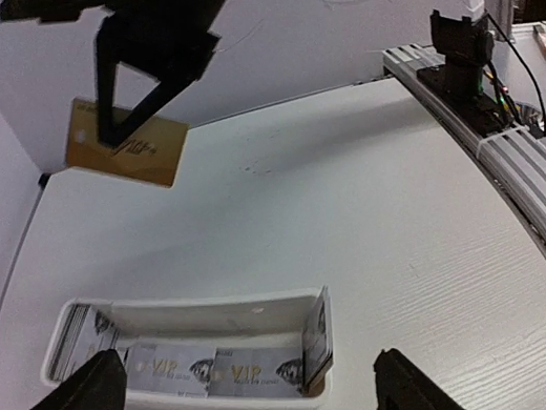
Could you work out how far sideways the hand must move to line up with the white tray near (x=252, y=321)?
0.4 cm right
Check the distance from my fingertips to the gold credit card near (x=149, y=156).
(A) 18.7 cm
(B) 32.0 cm
(A)
Along the gripper's forward direction, how far do the fingertips have left to the white tray near (x=252, y=321)?
(A) 16.7 cm
(B) 7.9 cm
(A)
